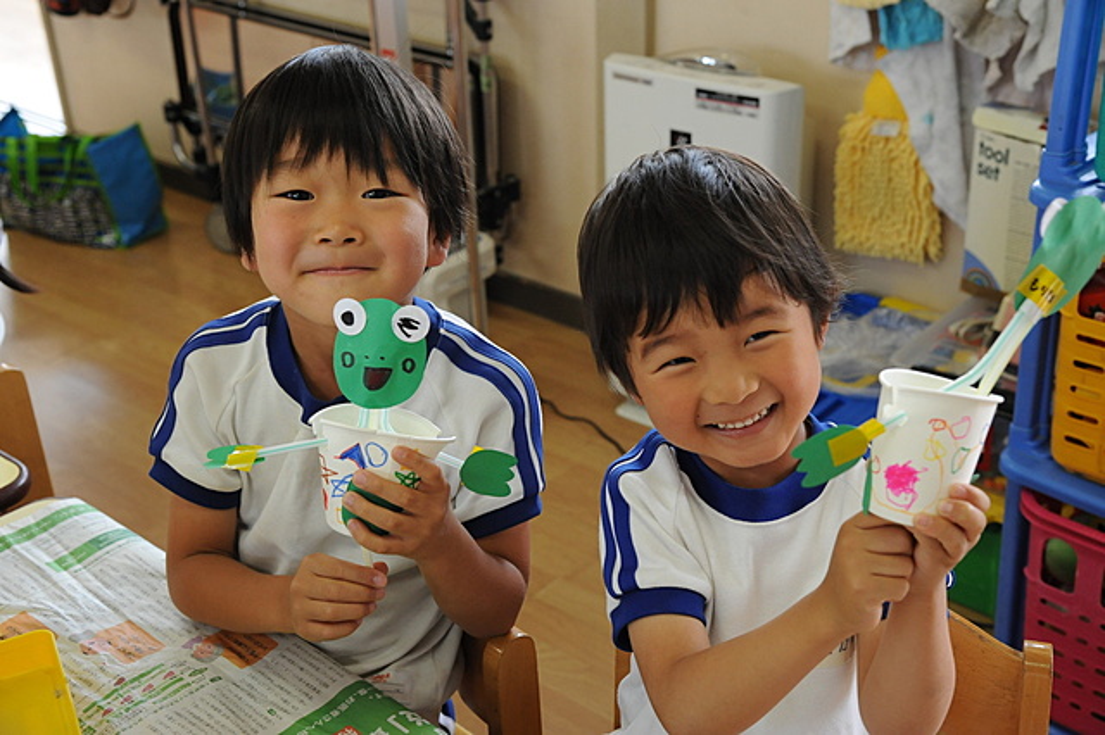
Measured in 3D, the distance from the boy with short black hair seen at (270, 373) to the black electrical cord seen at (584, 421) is 1.30 metres.
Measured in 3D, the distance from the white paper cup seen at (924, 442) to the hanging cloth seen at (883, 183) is 1.41 metres.
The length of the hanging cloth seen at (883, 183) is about 0.24 metres.
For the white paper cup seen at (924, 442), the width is 0.09 metres.
